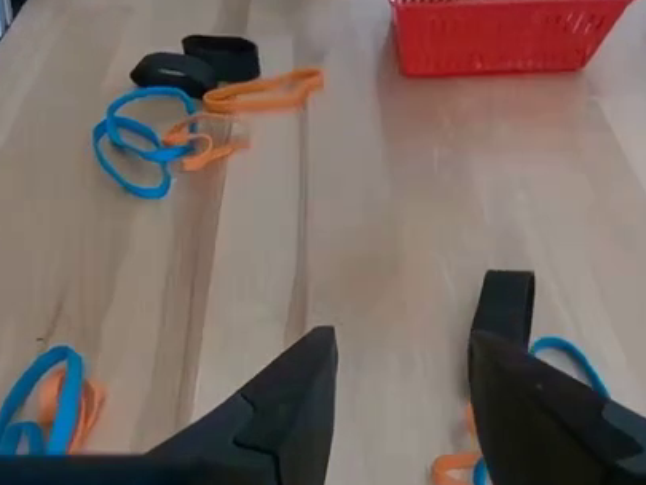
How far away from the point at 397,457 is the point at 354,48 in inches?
11.35

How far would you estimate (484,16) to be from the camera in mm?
310

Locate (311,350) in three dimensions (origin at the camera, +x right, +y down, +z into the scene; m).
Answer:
(-0.002, 0.019, 0.091)

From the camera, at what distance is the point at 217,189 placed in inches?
11.64

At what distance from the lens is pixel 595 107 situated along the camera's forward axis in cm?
32.4

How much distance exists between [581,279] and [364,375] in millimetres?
117

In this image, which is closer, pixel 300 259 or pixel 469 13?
pixel 300 259

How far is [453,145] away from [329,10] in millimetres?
181

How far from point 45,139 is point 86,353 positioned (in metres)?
0.161

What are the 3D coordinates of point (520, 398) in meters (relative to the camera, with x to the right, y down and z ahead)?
(0.030, 0.024, 0.077)

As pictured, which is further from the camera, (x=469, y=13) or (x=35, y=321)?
(x=469, y=13)

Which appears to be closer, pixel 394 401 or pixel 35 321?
pixel 394 401

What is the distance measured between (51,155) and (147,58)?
0.292ft

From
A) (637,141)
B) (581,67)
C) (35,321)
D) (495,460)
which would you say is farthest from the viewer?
(581,67)

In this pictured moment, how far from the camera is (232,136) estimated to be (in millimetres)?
323

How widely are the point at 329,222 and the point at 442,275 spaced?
6.6 centimetres

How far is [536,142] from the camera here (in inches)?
12.05

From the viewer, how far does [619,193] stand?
0.907 feet

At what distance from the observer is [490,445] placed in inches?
3.50

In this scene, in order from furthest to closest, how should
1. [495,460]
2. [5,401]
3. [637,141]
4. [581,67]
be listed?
[581,67] > [637,141] > [5,401] > [495,460]

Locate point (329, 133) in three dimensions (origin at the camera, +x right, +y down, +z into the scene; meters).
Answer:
(0.005, -0.067, 0.322)

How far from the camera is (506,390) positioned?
8.2 cm

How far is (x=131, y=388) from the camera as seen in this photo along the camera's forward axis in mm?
224
